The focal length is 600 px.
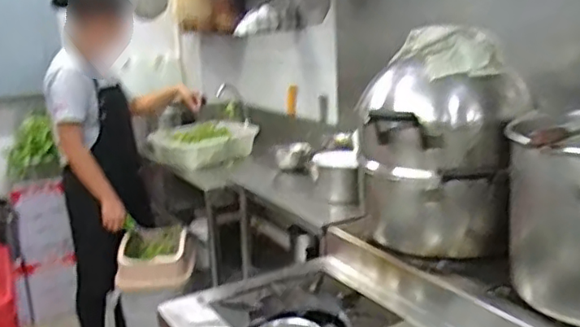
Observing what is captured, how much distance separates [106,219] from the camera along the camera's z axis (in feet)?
7.758

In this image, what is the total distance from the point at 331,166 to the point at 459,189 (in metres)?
0.655

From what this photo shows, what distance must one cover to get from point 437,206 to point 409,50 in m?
0.357

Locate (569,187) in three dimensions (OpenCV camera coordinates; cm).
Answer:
(46.0, 4.0, 98.8)

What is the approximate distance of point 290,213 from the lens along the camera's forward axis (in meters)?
2.252

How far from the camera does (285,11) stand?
2531 mm

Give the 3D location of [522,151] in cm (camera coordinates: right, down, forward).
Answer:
(40.6, -2.1, 104.5)

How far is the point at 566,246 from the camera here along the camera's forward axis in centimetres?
104.6

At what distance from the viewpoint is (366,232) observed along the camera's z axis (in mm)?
1489

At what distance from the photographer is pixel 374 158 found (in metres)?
1.388

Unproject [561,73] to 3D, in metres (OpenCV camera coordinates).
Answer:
(0.753, -0.249, 1.660)

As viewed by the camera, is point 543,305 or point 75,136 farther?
point 75,136

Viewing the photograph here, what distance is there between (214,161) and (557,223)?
65.23 inches

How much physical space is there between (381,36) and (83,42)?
109.9cm

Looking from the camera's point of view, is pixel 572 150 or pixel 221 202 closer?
pixel 572 150

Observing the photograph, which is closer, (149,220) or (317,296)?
(317,296)

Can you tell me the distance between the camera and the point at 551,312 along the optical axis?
42.39 inches

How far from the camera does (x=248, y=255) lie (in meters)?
2.223

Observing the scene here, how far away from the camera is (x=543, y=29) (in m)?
1.679

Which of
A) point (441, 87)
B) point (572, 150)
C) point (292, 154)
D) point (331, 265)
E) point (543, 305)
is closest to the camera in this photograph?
point (572, 150)

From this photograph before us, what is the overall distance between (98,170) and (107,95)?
1.034 feet

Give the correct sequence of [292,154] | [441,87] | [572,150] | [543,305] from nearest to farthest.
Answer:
[572,150], [543,305], [441,87], [292,154]

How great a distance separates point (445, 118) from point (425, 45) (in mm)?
167
